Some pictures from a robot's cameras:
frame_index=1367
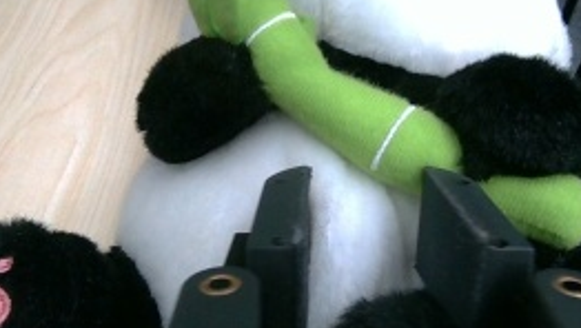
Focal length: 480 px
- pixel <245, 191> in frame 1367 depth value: 13.3 cm.
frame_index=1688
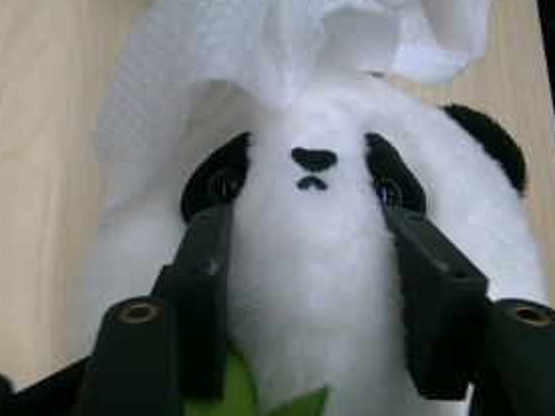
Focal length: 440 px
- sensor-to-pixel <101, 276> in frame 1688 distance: 12.2 cm.
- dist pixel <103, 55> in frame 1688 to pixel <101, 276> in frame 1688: 12.5 cm.
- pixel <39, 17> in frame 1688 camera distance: 20.5 cm.
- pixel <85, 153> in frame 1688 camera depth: 19.2 cm.
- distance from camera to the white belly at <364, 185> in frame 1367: 12.2 cm.
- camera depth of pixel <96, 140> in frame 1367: 22.5 cm.
